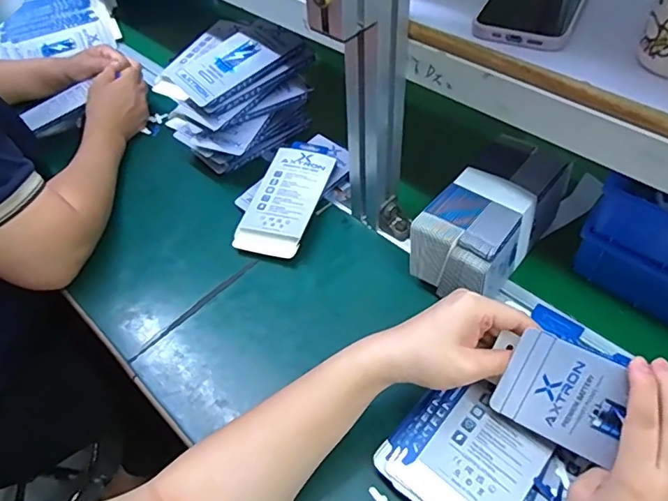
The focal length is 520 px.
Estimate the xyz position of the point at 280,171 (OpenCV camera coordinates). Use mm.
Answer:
(-66, -97, 634)

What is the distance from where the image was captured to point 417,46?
0.459 meters

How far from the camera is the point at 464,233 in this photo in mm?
480

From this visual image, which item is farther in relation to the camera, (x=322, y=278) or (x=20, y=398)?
(x=20, y=398)

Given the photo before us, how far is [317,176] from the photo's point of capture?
2.059ft

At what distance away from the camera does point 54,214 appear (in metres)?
0.525

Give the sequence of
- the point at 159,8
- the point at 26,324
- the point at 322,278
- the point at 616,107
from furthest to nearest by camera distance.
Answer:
the point at 159,8, the point at 26,324, the point at 322,278, the point at 616,107

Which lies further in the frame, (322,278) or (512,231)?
(322,278)

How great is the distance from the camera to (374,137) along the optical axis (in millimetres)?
520

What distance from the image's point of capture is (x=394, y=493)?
0.426 meters

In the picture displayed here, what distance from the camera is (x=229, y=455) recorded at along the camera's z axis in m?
0.387

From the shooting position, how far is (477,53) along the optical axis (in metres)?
0.423

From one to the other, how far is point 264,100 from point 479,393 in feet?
1.383

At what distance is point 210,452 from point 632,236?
0.413 metres

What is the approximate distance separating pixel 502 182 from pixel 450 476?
0.912 feet

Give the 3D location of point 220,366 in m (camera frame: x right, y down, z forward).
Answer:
(-0.112, 0.114, 0.507)

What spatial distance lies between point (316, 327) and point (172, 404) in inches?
6.18

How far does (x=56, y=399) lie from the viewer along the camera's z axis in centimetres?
75.1

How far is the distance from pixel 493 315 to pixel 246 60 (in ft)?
1.407

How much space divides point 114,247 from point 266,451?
34.8 cm

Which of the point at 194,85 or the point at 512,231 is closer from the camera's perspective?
the point at 512,231

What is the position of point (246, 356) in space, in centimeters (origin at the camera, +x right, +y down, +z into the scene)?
(-8.8, 10.6, 51.3)

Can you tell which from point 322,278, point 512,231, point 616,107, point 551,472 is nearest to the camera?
point 616,107
